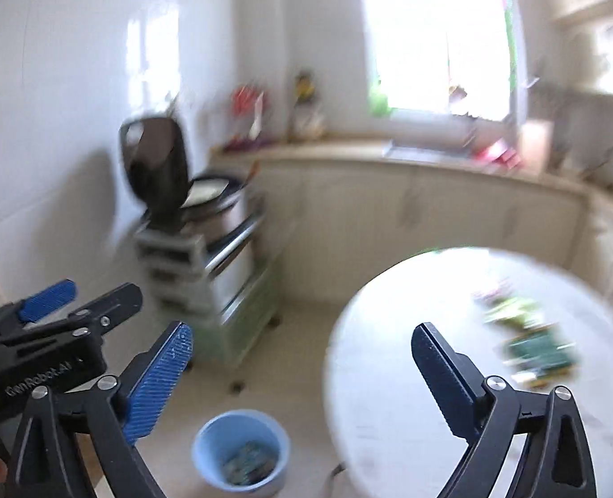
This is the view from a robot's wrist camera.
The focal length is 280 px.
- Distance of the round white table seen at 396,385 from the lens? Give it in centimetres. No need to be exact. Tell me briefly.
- The round white table seen at 396,385 sits about 27 centimeters away.
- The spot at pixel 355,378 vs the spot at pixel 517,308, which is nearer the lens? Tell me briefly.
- Pretty sure it's the spot at pixel 355,378.
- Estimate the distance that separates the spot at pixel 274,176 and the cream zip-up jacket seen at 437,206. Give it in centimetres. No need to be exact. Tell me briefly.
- I don't see the cream zip-up jacket anywhere in the frame.
